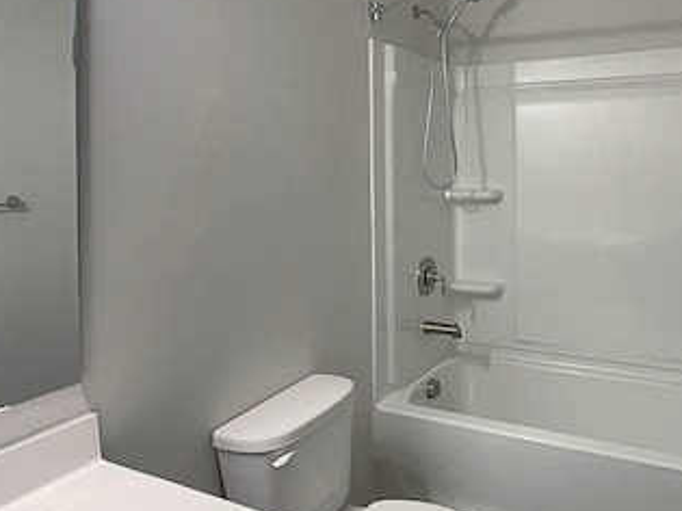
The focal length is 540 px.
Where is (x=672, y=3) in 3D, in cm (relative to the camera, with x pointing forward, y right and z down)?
(196, 145, -110)

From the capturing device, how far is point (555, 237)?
2376mm

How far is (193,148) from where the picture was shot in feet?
4.76

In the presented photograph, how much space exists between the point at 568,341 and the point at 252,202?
1.62 m

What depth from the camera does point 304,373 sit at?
1.87 m

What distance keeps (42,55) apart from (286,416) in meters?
1.05

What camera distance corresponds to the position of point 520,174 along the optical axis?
95.3 inches

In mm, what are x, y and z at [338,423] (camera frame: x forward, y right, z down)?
(1722, 26, 479)

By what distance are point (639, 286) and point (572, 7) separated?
1.33 metres

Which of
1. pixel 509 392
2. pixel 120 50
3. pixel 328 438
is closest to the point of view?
pixel 120 50

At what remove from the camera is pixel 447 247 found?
2638 mm

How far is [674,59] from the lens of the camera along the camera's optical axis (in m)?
1.93

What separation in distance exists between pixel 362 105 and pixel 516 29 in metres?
1.02

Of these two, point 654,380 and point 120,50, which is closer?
point 120,50

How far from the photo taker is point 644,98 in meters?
2.04

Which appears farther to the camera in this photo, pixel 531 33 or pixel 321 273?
pixel 531 33

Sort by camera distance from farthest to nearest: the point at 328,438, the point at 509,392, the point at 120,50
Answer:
1. the point at 509,392
2. the point at 328,438
3. the point at 120,50

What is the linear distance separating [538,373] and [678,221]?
939 mm

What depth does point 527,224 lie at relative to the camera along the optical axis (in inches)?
96.3

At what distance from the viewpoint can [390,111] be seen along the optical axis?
2.11 metres

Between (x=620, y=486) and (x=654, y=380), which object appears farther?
(x=654, y=380)

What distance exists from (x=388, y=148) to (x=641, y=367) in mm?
1465

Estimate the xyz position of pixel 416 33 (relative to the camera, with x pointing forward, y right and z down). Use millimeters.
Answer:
(2291, 355, -1011)
